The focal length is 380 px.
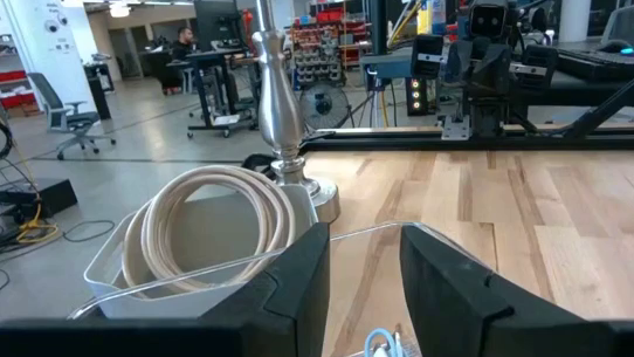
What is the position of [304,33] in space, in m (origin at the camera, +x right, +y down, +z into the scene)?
(-0.123, -1.485, 3.858)

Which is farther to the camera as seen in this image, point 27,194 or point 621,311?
point 27,194

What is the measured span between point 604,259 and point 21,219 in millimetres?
3131

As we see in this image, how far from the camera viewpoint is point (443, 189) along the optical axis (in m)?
0.506

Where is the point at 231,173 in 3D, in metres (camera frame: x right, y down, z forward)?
(-0.086, -0.005, 0.385)

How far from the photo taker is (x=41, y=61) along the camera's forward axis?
399.1 centimetres

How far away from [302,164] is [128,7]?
527.1 centimetres

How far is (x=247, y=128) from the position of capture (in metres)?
3.644

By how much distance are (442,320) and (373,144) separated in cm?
62.5

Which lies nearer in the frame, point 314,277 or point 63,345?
point 63,345

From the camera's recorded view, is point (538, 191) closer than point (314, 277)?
No

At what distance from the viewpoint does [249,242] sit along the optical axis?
41.0 centimetres

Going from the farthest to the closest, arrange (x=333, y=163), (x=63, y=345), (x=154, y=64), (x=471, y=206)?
(x=154, y=64), (x=333, y=163), (x=471, y=206), (x=63, y=345)

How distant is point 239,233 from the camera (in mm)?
409

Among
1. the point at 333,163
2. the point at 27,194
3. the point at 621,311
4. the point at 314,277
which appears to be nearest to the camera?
the point at 314,277

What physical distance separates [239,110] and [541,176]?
366.0 centimetres

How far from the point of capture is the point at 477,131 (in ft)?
2.006

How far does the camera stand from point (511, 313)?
5.9 cm

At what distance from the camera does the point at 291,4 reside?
14.198ft

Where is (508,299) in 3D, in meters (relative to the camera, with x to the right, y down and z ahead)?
(0.033, 0.021, 0.063)

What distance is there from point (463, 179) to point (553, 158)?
6.04 inches

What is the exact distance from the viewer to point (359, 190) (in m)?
0.540

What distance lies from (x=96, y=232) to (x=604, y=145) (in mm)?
2448
